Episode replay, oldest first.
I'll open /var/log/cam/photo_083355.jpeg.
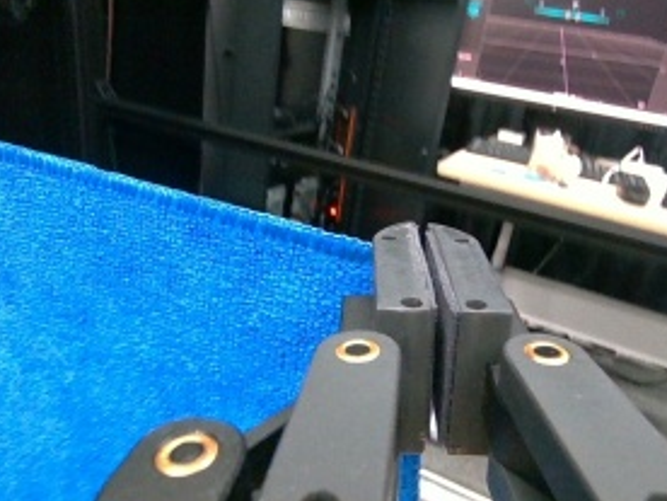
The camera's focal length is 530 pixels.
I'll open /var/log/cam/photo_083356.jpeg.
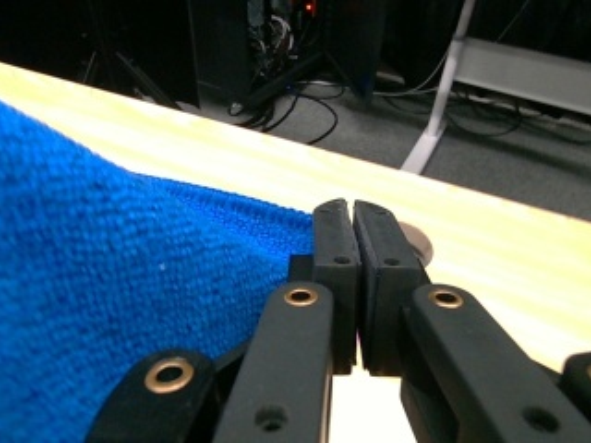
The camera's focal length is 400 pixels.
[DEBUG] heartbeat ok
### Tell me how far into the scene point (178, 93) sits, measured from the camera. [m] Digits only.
1.49

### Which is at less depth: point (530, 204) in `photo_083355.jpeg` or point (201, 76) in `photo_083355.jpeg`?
point (530, 204) in `photo_083355.jpeg`

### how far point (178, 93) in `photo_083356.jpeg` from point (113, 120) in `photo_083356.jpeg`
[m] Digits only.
1.19

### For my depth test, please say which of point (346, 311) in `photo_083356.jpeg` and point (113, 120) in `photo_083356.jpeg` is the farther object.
point (113, 120) in `photo_083356.jpeg`

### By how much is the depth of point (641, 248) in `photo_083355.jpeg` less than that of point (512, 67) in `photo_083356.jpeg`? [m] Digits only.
0.43

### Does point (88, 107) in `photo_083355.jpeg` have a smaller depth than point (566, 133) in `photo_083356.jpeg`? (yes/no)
yes

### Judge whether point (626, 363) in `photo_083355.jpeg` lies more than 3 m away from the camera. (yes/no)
no

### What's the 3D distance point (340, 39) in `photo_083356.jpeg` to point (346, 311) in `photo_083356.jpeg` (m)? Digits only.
1.77

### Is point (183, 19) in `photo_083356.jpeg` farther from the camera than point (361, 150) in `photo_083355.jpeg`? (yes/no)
no

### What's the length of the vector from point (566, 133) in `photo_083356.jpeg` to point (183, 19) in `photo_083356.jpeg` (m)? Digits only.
1.52

